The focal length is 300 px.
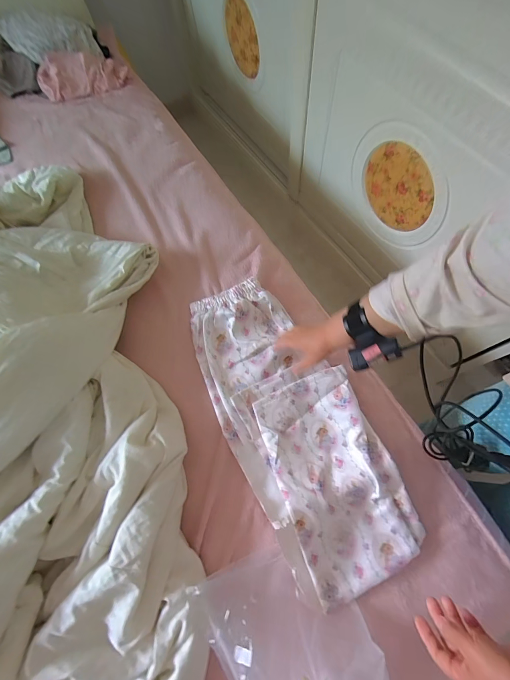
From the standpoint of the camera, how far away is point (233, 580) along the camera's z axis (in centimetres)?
46.9

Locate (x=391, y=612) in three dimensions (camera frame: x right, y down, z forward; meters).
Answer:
(0.224, 0.446, 0.488)

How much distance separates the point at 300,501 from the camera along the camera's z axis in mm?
499

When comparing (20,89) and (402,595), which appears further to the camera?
(20,89)

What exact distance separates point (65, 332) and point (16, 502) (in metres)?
0.298

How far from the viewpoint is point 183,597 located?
450 millimetres

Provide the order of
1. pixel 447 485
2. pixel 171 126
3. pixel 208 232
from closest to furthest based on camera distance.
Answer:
pixel 447 485 < pixel 208 232 < pixel 171 126

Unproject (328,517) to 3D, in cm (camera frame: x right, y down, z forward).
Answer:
(12.3, 29.9, 50.3)

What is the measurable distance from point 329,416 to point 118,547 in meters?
0.407

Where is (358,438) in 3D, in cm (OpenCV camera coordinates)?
(18.9, 17.9, 54.5)

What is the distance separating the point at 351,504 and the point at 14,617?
54.5 cm

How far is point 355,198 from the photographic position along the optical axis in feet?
3.373

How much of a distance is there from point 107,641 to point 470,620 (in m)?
0.504

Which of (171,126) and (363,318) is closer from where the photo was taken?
(363,318)

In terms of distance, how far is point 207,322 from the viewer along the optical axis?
0.631 m

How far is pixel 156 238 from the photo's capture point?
29.27 inches

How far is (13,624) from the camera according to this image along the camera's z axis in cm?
43.9

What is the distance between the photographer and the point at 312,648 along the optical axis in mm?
446

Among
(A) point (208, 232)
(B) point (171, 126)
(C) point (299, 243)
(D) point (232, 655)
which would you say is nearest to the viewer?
(D) point (232, 655)

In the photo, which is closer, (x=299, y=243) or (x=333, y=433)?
(x=333, y=433)

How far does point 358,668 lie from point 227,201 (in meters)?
0.936

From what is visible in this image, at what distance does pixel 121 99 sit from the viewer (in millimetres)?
962

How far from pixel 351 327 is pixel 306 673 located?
19.70 inches
